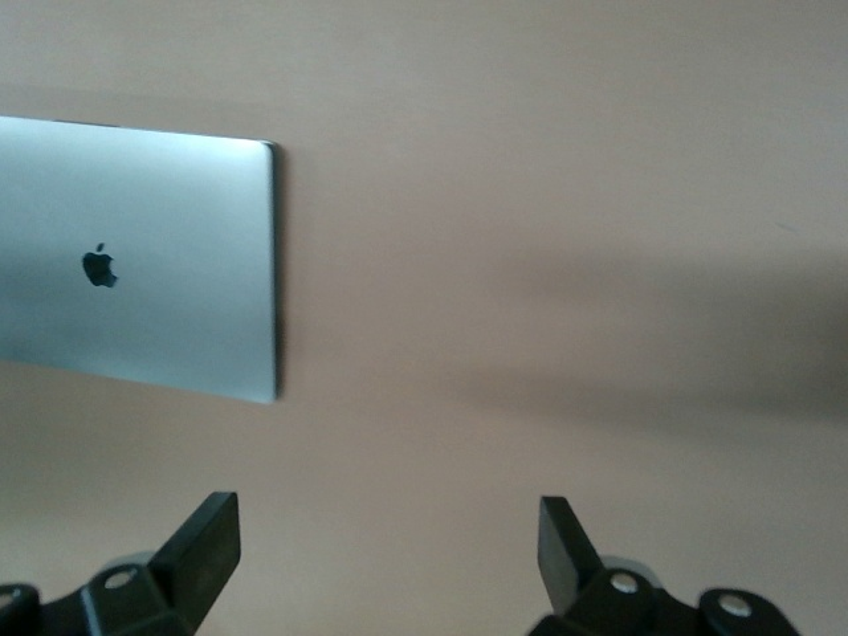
Q: The laptop at x=137, y=232 is the target. How far do I shift sideways and vertically to align? Measure in centimetres.
A: 21.7 cm to the left and 10.1 cm up should do it.
Q: How far does the hand have to reach forward to get level with the laptop at x=137, y=232? Measure in centimetres.
A: Around 25.6 cm to go.
Q: how much further forward from the jaw tips to the dark apple logo at x=96, y=264
Measure in centimetres.
A: Still 26.8 cm.
